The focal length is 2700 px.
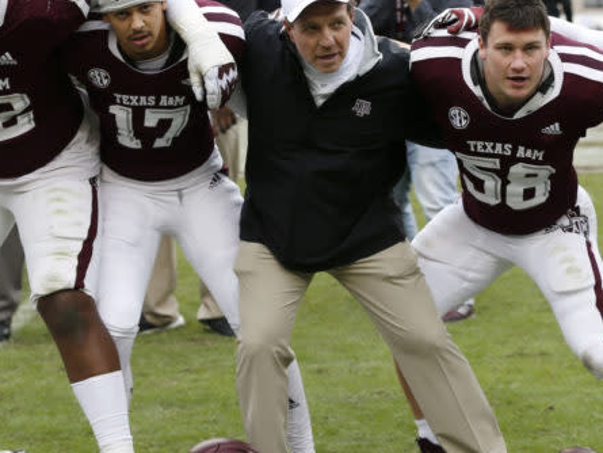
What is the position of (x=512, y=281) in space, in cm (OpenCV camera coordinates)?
(117, 30, 1496)

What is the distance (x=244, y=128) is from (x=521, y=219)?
18482 millimetres

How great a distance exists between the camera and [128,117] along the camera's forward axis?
8281 mm

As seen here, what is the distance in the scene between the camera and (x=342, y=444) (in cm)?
971

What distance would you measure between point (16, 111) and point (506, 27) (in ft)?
5.09

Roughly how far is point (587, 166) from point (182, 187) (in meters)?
14.5

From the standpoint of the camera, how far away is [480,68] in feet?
26.1

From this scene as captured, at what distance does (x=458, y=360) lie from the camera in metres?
8.21

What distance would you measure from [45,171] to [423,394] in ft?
4.43

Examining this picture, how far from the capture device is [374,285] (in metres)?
8.19

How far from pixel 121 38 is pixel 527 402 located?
323 centimetres

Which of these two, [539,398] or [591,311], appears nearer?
[591,311]

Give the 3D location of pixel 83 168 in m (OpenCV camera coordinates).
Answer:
(-0.68, -0.18, 8.43)

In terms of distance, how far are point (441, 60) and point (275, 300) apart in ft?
2.85

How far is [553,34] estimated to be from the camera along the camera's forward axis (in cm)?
819

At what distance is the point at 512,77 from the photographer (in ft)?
25.3

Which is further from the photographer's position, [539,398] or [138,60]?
[539,398]

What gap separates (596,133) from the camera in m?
27.6

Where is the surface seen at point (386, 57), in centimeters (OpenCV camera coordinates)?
(26, -51, 816)

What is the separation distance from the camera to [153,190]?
8.54m

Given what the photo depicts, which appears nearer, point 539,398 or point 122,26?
point 122,26
